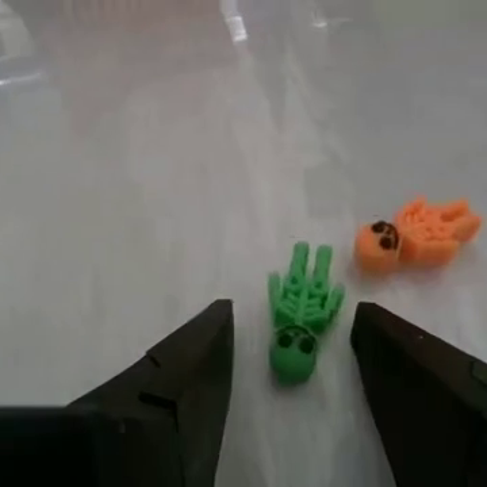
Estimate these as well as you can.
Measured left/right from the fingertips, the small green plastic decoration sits 2 millimeters right.
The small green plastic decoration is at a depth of 110 millimeters.
